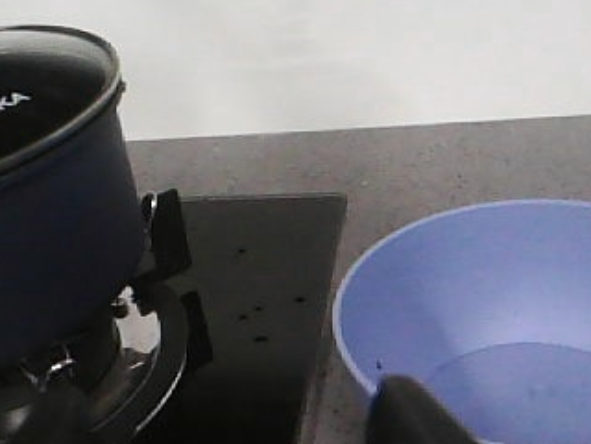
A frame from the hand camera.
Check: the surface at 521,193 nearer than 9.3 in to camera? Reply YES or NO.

NO.

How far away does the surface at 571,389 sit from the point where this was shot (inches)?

About 15.2 in.

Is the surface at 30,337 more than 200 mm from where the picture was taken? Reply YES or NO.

YES.

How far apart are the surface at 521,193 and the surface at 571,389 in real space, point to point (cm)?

About 18.1 cm.

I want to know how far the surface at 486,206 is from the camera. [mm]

About 399 mm.

